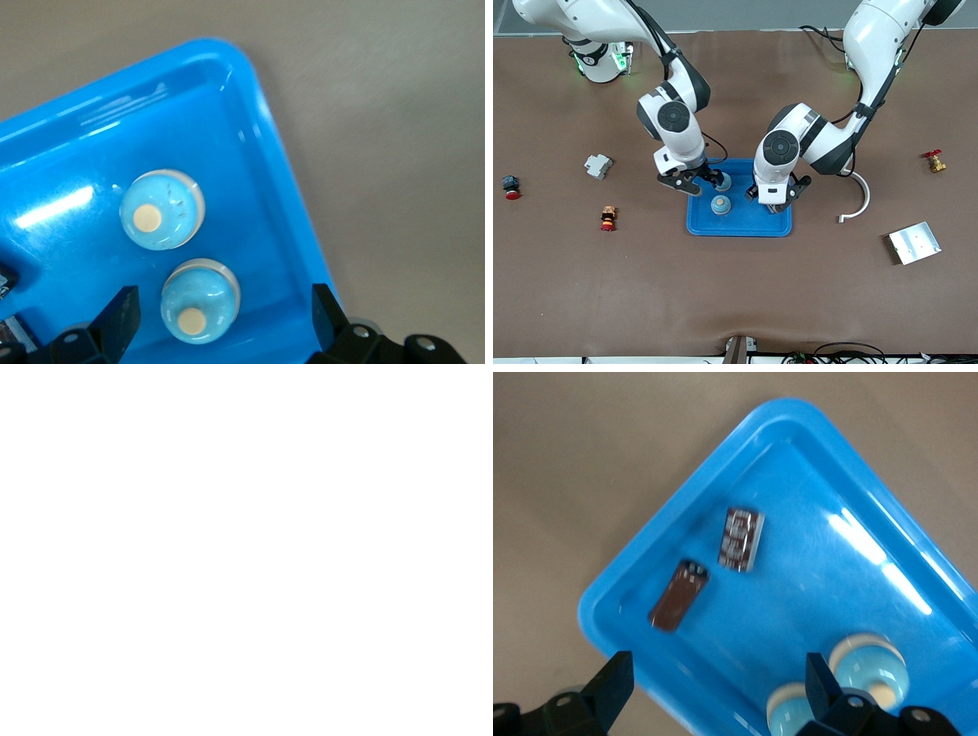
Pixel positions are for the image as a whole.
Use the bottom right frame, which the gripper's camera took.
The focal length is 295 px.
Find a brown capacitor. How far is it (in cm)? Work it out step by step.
Position in the image: (678, 596)
Edge pixels: (659, 628), (698, 563)
Span in pixels = sqrt((698 - 659)^2 + (628 - 563)^2) = 76 px
Physical span: about 6.3 cm
Depth = focal length * physical span / span in pixels = 295 * 6.3 / 76 = 24.5 cm
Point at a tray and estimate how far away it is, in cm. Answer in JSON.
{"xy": [835, 562], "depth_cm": 24.9}
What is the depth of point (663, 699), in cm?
26.5
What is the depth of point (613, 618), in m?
0.265
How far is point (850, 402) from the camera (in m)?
0.219
